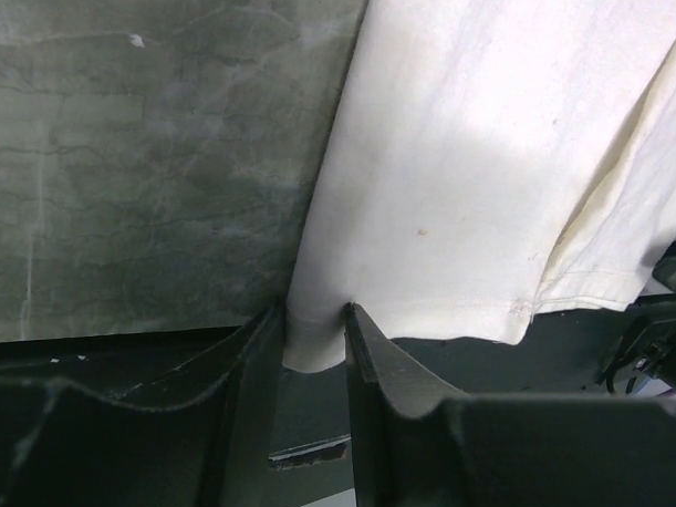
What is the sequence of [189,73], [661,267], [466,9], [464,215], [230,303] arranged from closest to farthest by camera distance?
[189,73] < [466,9] < [230,303] < [464,215] < [661,267]

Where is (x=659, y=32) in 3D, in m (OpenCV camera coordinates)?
(0.118, -0.081, 0.161)

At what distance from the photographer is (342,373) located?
18.4cm

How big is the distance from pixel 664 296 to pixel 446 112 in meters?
0.323

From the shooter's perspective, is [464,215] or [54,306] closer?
[54,306]

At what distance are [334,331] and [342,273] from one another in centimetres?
2.4

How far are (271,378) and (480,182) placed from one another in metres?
0.100

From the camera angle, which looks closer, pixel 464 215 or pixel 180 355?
pixel 180 355

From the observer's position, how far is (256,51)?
10.2cm

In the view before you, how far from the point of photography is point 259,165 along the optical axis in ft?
0.387

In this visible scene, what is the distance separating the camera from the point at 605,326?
0.312 m

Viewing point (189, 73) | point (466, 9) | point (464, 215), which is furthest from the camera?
point (464, 215)

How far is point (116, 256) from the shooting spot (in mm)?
112

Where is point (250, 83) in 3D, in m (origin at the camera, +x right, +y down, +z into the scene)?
(-0.021, -0.041, 0.105)

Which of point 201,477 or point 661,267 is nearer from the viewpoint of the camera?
point 201,477

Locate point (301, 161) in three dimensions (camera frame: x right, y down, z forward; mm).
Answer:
(-10, -26, 124)

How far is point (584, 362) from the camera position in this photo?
1.081 feet

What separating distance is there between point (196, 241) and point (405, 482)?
0.088 metres

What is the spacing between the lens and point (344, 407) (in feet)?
0.644

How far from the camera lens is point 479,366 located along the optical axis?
24.4 centimetres

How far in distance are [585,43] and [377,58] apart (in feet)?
0.275

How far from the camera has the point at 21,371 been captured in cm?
11.5

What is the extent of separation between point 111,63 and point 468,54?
9.5 cm
